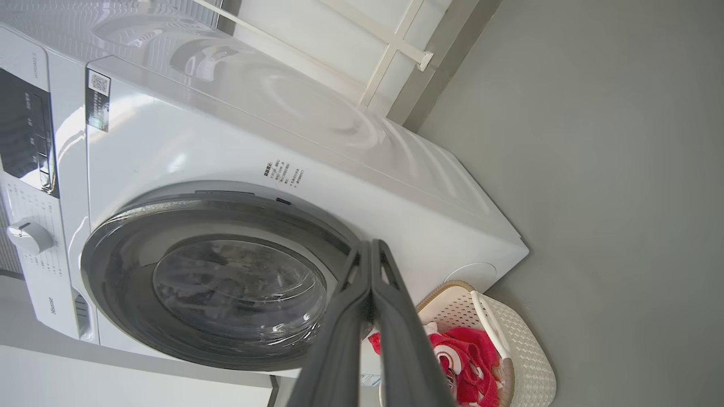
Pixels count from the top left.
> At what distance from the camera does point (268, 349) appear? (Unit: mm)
~630 millimetres.
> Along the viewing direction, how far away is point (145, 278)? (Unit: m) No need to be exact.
~0.47 metres.
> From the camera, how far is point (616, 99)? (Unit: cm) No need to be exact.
~50 centimetres.
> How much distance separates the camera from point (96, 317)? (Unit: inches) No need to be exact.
~21 inches.
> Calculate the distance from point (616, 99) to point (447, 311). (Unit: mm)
~525 millimetres.
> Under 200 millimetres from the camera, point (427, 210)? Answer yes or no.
No.
